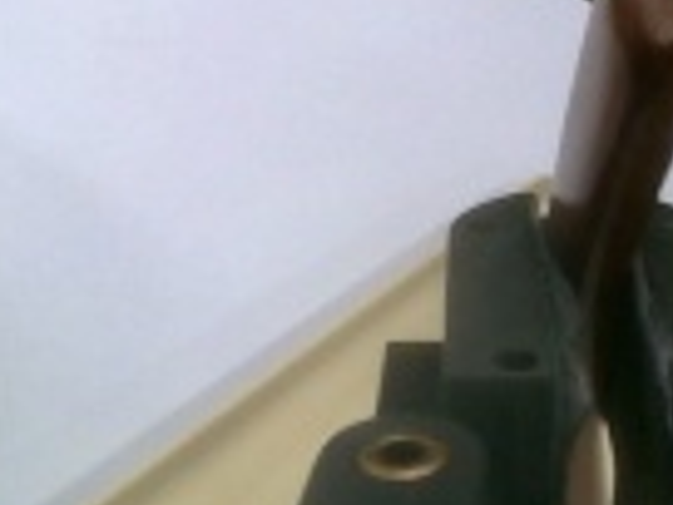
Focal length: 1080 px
Quick one: depth of the handle seen at column 630, row 121, in centimeters? Answer: 8.4 centimetres
Give the depth of the spot at pixel column 338, row 314 relative to the camera. Report lengths in centimeters. Answer: 31.3 centimetres
Is the spot at pixel column 368, row 264 more distant from the camera than 20 centimetres? Return a boolean. Answer: True
Which object lies further away from the lens, the spot at pixel column 235, row 12 or the spot at pixel column 42, row 477? Answer: The spot at pixel column 235, row 12
How much distance separates the camera from the spot at pixel column 195, row 487, in centimeters? Answer: 26.2 centimetres
What is the direct line distance between the handle seen at column 630, row 121 and the spot at pixel column 42, row 477, in centimeters? Answer: 20.4 centimetres
depth of the spot at pixel column 319, row 116
Report lengths in centimeters. Answer: 41.5 centimetres
